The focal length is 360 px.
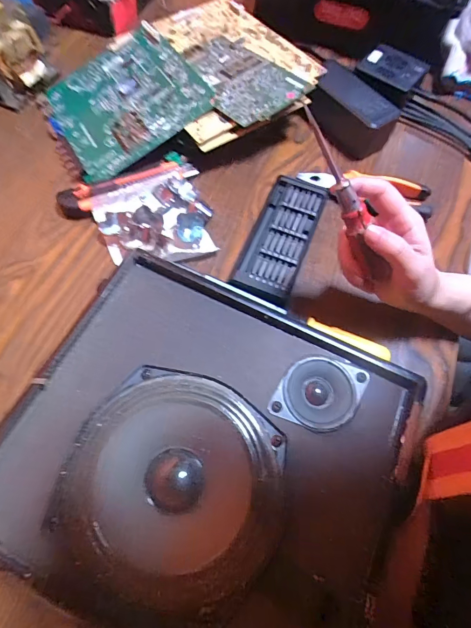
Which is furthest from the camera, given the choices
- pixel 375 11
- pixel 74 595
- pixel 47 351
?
pixel 375 11

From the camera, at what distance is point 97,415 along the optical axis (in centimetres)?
22.8

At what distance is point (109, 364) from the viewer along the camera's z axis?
24.8 centimetres

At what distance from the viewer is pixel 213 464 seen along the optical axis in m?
0.231

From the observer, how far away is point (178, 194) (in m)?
0.405

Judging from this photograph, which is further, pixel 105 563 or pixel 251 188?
pixel 251 188

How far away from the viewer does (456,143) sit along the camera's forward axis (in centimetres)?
45.9

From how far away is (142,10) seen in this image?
1.803 ft

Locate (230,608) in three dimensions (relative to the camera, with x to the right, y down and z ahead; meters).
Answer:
(-0.003, 0.159, 0.193)

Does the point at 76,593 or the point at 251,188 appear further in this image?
the point at 251,188

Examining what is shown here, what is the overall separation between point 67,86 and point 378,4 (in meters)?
0.419

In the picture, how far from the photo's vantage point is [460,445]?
201mm

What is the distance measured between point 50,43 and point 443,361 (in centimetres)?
65.6

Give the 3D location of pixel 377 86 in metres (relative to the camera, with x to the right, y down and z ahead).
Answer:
(0.175, -0.281, 0.439)

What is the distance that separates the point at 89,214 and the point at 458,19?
530mm

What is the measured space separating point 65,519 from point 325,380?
0.596 feet

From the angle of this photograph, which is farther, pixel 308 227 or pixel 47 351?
pixel 308 227

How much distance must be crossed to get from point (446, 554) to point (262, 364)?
20.3cm

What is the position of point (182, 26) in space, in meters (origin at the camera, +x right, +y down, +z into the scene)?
(-0.076, -0.411, 0.509)

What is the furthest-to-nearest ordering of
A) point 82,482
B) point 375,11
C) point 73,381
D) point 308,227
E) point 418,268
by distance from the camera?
point 375,11, point 308,227, point 418,268, point 73,381, point 82,482

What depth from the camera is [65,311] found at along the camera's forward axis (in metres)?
0.354

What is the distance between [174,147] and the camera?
431 mm

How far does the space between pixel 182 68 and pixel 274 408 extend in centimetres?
42.5
